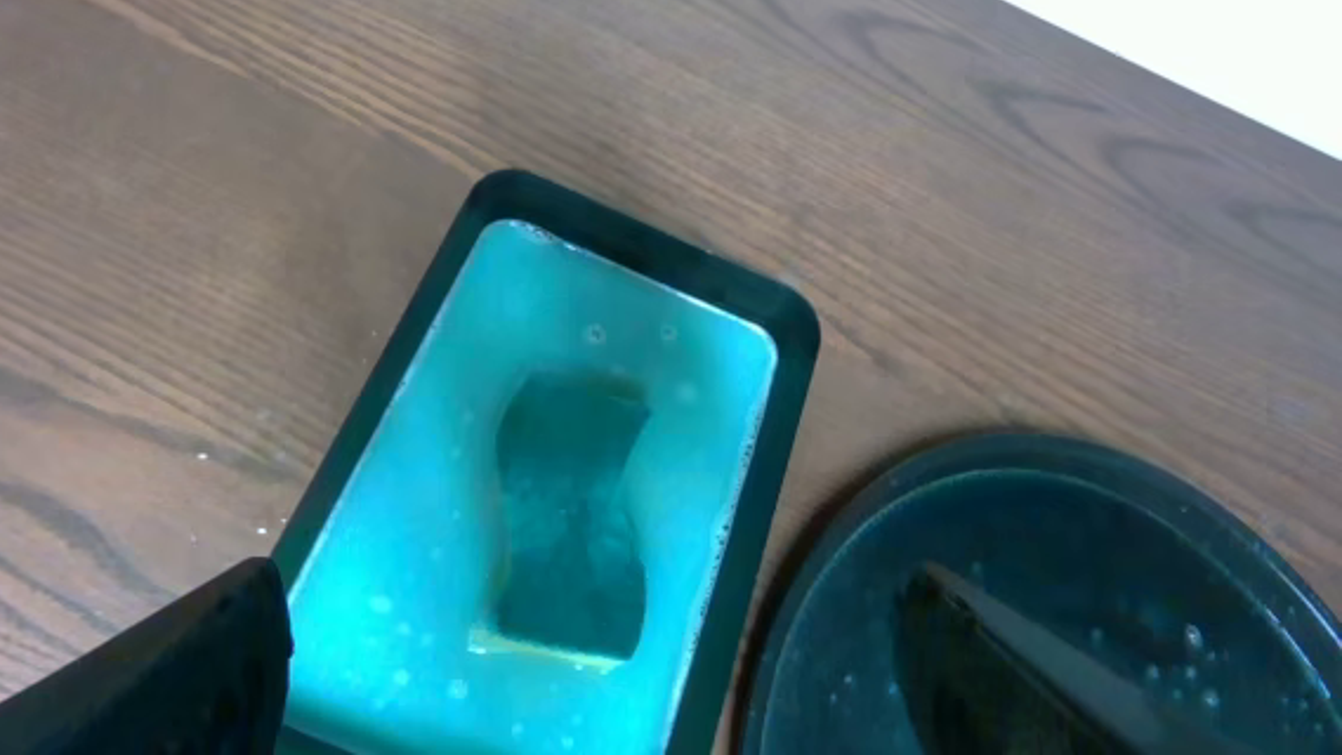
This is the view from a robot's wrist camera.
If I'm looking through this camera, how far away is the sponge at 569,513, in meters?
0.330 m

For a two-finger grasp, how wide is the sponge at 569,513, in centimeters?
5.4 cm

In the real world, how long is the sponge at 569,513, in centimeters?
11.6 cm

